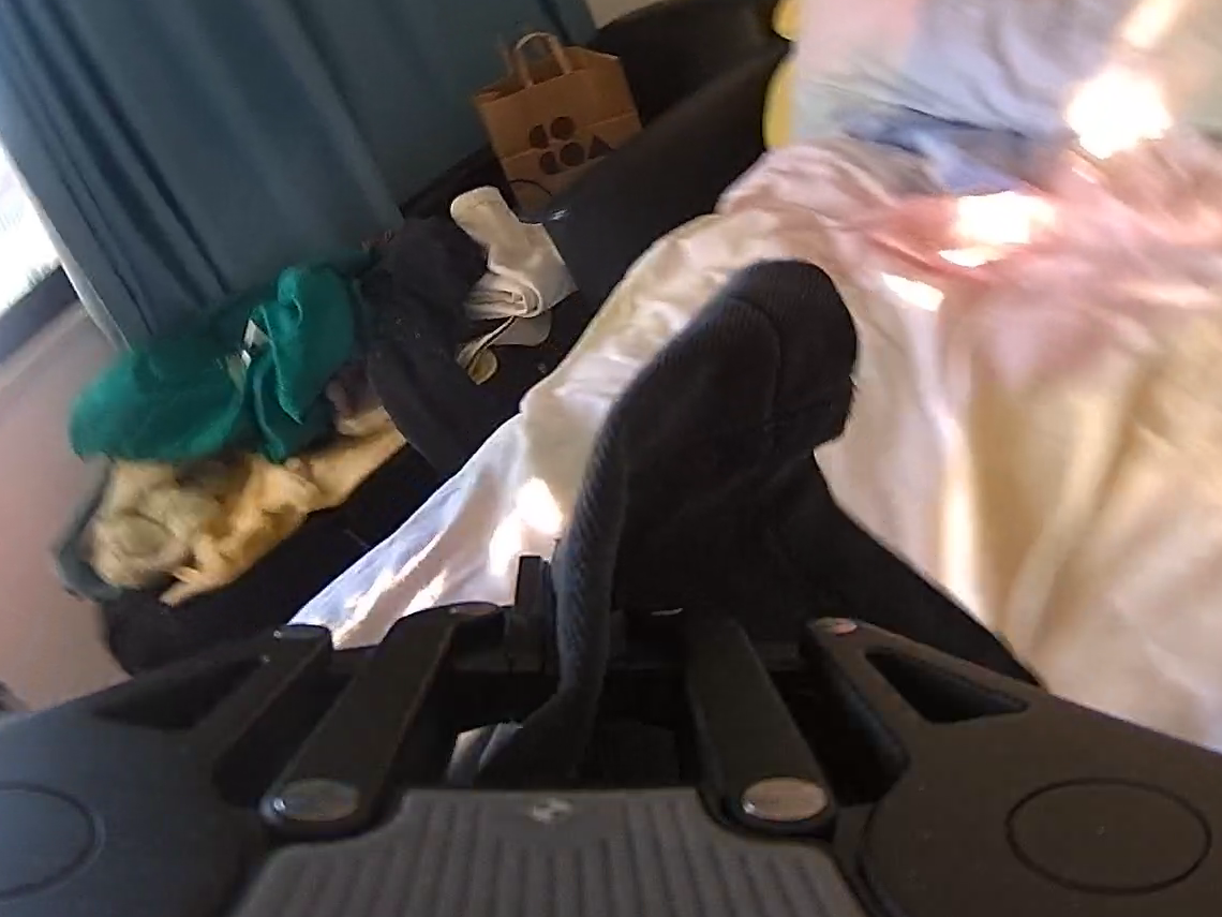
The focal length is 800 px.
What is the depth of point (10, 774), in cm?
5.0
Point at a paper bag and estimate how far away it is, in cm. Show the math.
Position in the image: (557, 124)
Endpoints: (492, 152), (616, 57)
Size in the image = √((616 − 492)² + (152 − 57)²) = 156 px
True size ≈ 30.9 cm
Distance from the camera = focal length × true size ÷ size in the image = 800 × 30.9 ÷ 156 = 158.5 cm
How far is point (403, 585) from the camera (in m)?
0.47
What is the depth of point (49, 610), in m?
1.41
